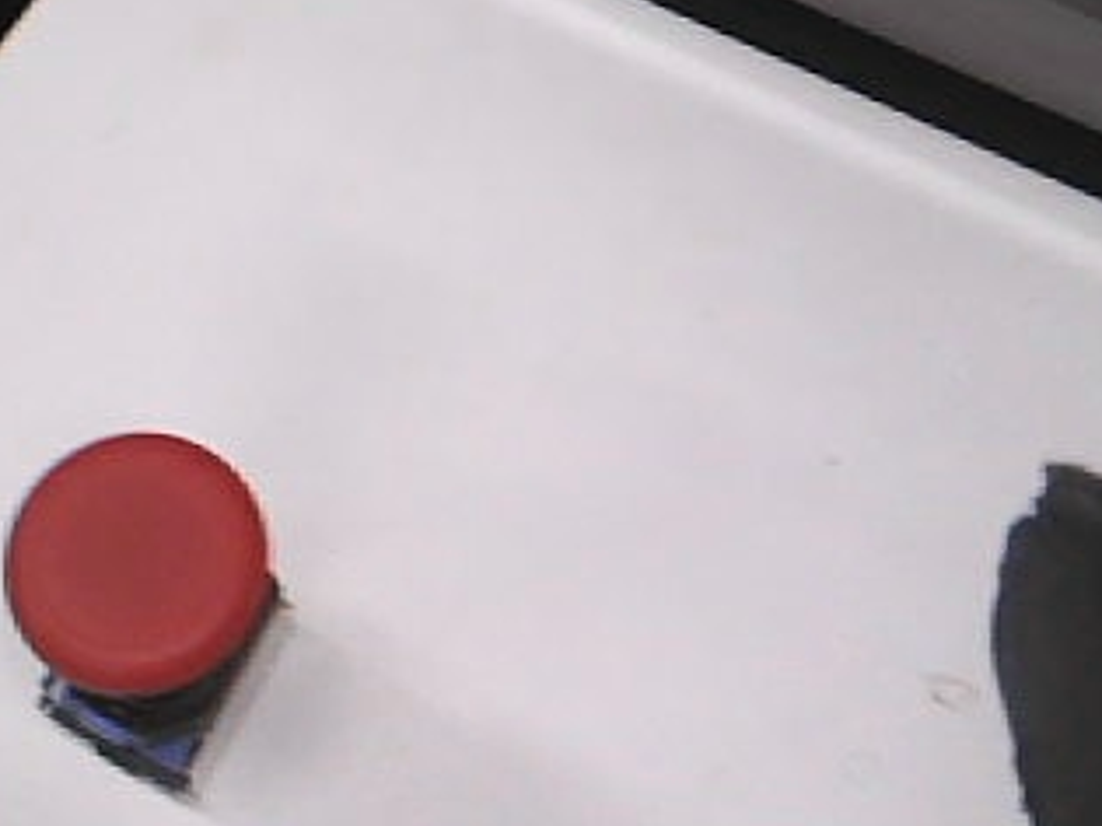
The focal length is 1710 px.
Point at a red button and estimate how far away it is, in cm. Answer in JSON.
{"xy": [138, 575], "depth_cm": 24.7}
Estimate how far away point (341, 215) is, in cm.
36.3
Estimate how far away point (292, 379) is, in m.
0.34
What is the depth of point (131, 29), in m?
0.38
